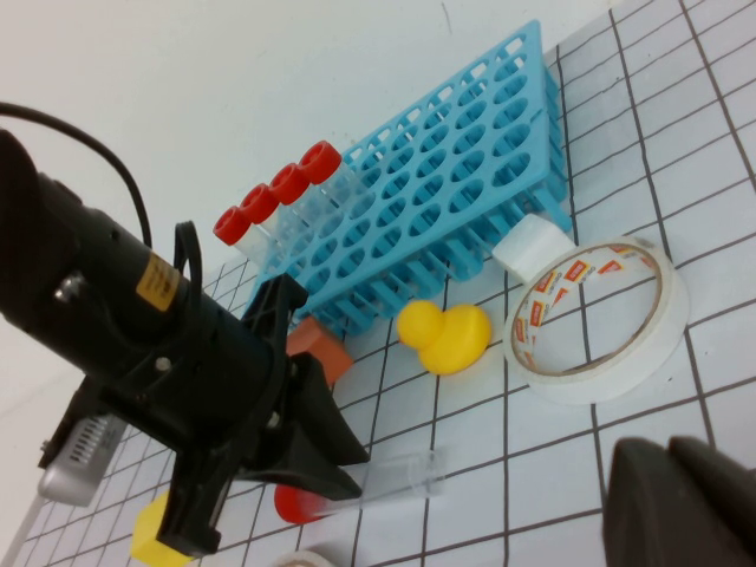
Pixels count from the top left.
Which way should the yellow block at (143, 542) slide to reach the farther side edge of the photo, right or left?

right

Which direction, left or right as seen in the image, should the yellow duck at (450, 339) be nudged to get it farther from the tape roll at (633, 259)?

left

Suppose a caption reads 'the red cap at (321, 160) appears on the right side of the tape roll'. Is the caption correct?

no

Which vertical line of a 3x3 composition grid lies farther from the yellow block at (143, 542): left or right?

right

If the picture loses rows of pixels from its top, does the tape roll outlast the yellow block at (143, 542)?

no

